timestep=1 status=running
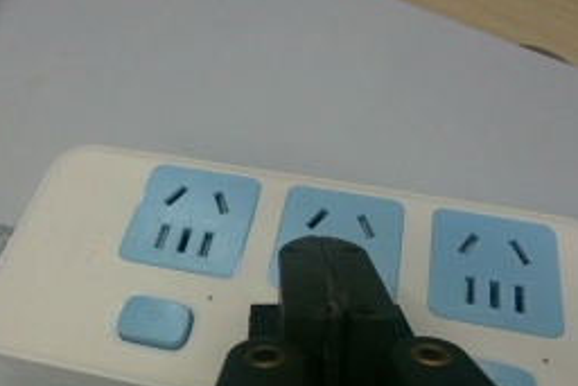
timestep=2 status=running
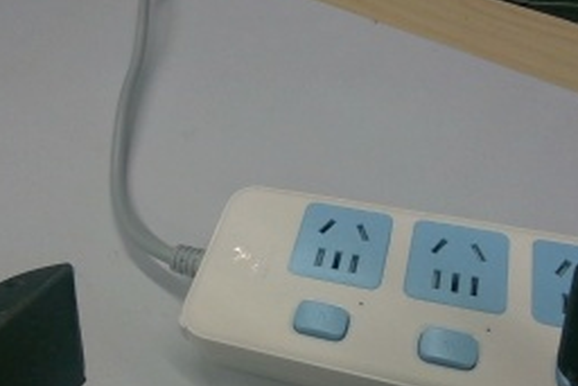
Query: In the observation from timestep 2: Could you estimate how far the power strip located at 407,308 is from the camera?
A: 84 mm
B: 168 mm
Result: B: 168 mm
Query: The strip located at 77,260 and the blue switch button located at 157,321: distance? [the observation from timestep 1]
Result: 31 mm
